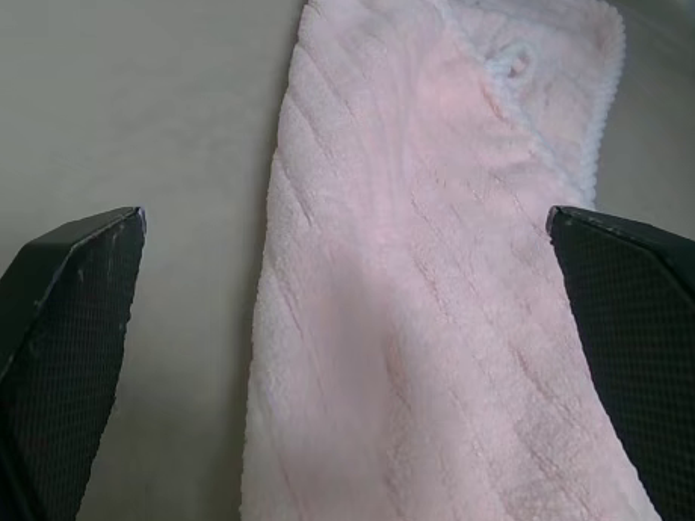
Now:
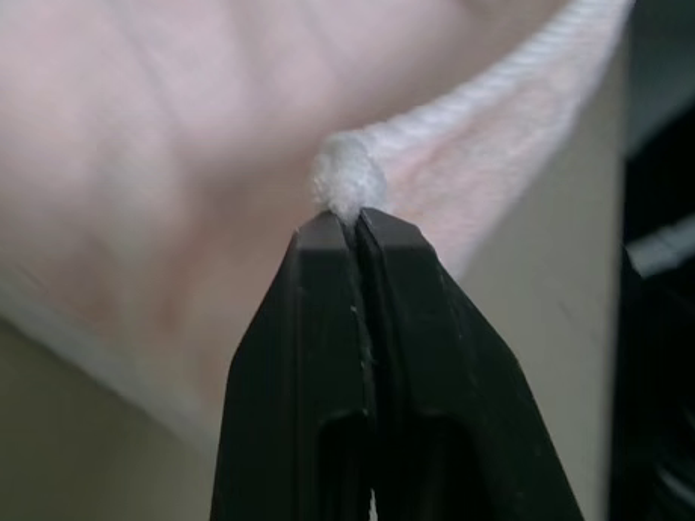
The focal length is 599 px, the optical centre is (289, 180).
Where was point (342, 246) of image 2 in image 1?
on the gripper
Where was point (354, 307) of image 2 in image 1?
on the gripper
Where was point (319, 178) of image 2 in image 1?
moved
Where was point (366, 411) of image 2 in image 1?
on the gripper
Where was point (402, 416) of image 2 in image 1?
on the gripper
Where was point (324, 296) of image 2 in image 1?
on the gripper
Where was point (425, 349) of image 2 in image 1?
on the gripper
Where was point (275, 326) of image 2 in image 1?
on the gripper
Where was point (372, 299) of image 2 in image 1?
on the gripper
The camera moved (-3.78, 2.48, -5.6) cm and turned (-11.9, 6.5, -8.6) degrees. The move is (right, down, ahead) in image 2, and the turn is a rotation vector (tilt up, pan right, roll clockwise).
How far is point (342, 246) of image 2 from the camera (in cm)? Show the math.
Same point in image 1: it moves with the camera, so can't triangulate
Estimated depth: about 7.8 cm
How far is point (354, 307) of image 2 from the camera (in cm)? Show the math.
Same point in image 1: it moves with the camera, so can't triangulate
Estimated depth: about 6.8 cm
